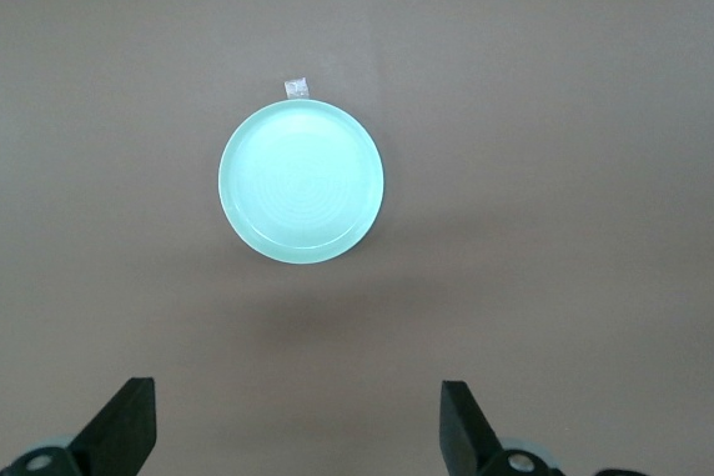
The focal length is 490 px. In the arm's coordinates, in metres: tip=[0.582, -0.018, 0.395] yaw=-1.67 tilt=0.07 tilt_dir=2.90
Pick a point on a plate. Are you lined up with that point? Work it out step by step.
Plate: at (302, 171)
Where the gripper would land: (324, 206)
Error right in the picture ≈ -0.023 m
Error up in the picture ≈ 0.041 m
Picture right, in the arm's axes = (cos(yaw), sin(yaw)) = (cos(-1.67), sin(-1.67)) = (-0.099, -0.995)
Picture up, in the arm's axes = (-sin(yaw), cos(yaw)) = (0.995, -0.099)
Move = error right × picture right + error up × picture up = -0.023 × (-0.099, -0.995) + 0.041 × (0.995, -0.099) = (0.043, 0.019) m
Target = tip + move = (0.582, -0.018) + (0.043, 0.019) = (0.625, 0.001) m
Length of the move = √(0.043² + 0.019²) = 0.047 m
Lined up (within 0.02 m)? 0.047 ≥ 0.02, so no
